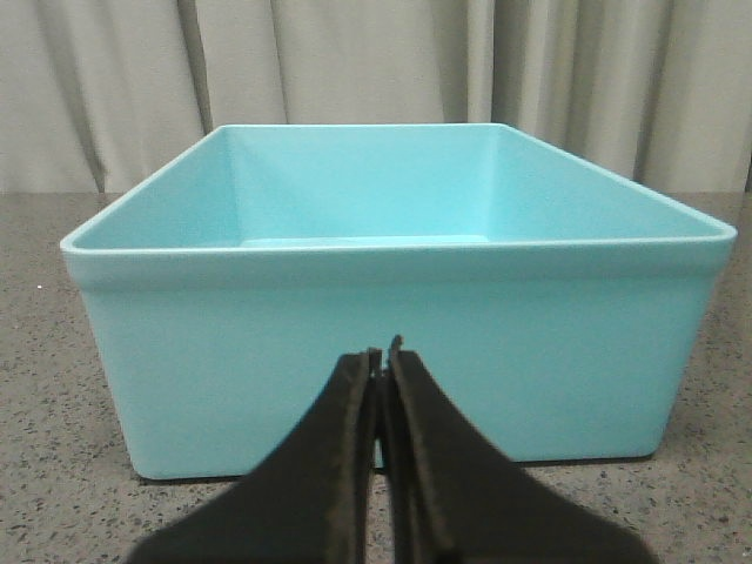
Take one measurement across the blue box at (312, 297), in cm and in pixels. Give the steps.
Real size ≈ 21.9 cm
Edge pixels: (86, 308), (717, 278)
Size in pixels = √((717 - 86)² + (308 - 278)²) = 632 px
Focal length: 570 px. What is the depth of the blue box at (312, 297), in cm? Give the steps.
Distance = focal length · real size / size in pixels = 570 · 21.9 / 632 = 19.8 cm
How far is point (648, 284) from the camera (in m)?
0.20
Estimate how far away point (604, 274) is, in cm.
20.2
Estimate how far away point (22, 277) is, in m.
0.44
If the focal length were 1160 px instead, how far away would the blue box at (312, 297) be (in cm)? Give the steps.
Distance = focal length · real size / size in pixels = 1160 · 21.9 / 632 = 40.2 cm
